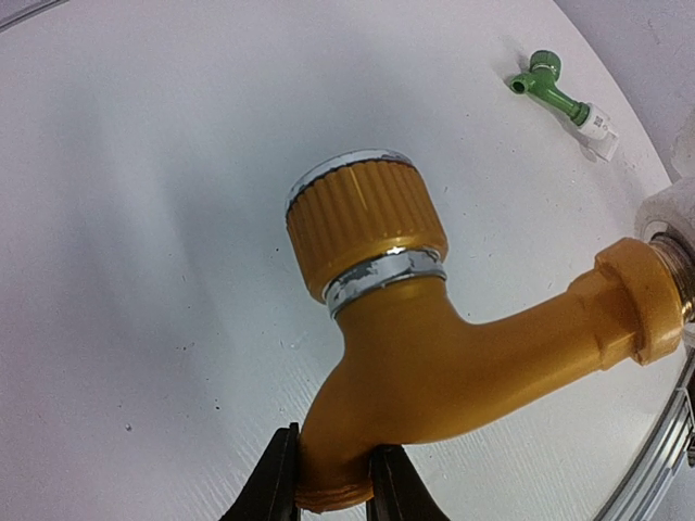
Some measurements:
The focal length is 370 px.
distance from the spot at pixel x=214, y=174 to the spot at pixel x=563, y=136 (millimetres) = 370
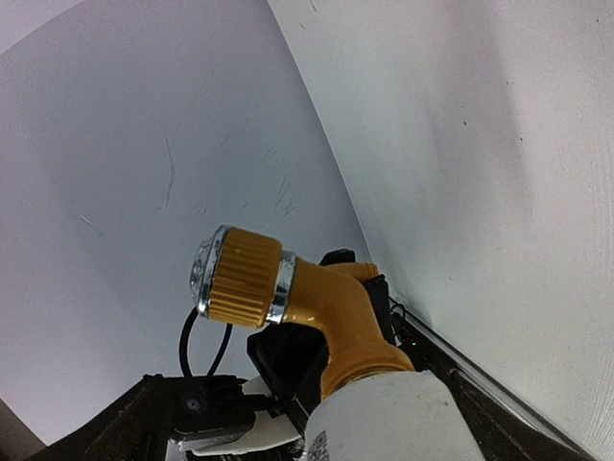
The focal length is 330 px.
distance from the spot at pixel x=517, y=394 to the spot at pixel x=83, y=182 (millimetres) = 726
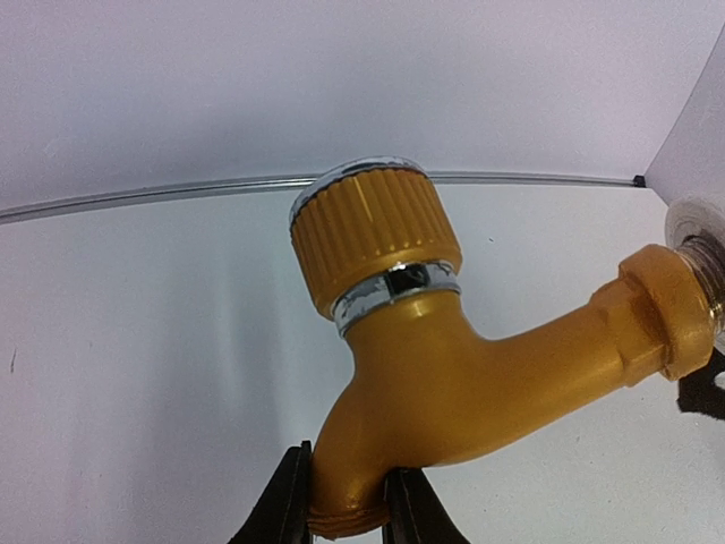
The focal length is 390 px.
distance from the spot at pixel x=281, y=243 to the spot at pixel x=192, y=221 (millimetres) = 99
